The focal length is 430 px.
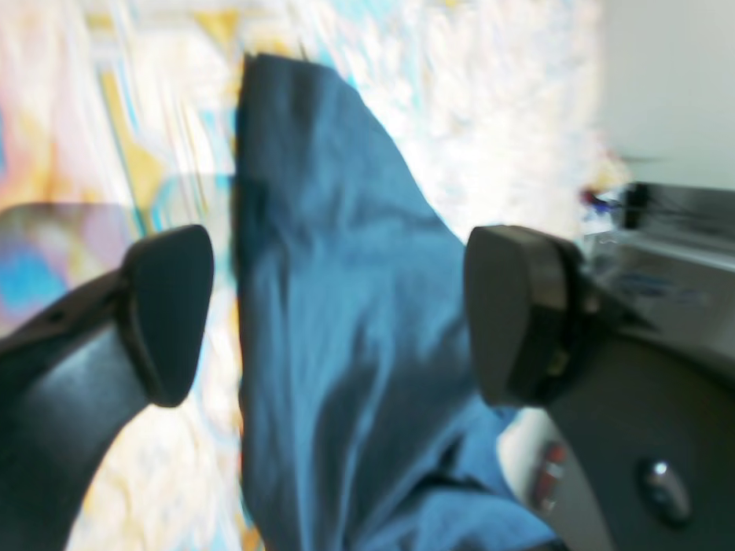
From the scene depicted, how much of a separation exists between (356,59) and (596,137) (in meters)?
0.69

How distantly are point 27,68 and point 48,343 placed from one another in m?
0.07

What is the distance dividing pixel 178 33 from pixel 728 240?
1723 mm

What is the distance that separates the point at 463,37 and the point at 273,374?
0.775 feet

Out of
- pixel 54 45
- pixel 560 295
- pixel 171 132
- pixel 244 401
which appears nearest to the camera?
pixel 560 295

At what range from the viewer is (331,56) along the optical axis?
0.18 metres

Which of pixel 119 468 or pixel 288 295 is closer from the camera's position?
pixel 119 468

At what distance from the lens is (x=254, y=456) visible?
18.7cm

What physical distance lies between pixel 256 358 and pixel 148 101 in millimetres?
101

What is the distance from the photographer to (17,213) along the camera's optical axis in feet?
0.33

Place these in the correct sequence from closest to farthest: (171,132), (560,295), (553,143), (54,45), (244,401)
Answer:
1. (560,295)
2. (54,45)
3. (171,132)
4. (244,401)
5. (553,143)

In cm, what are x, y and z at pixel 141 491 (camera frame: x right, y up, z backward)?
(-8.0, -7.6, -14.5)

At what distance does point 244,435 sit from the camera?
0.18 meters

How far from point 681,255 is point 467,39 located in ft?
5.00

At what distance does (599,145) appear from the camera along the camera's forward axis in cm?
77.1

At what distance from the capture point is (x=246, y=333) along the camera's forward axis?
170 mm

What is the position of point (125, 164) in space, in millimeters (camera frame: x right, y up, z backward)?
(-69, 32, -119)

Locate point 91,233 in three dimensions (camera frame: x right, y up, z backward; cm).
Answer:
(-7.7, 1.1, -11.5)

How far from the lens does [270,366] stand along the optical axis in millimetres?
177

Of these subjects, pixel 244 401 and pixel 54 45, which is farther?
pixel 244 401

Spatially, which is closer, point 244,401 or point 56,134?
point 56,134

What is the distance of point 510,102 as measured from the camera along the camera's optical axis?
0.37m

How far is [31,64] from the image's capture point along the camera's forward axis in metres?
0.10
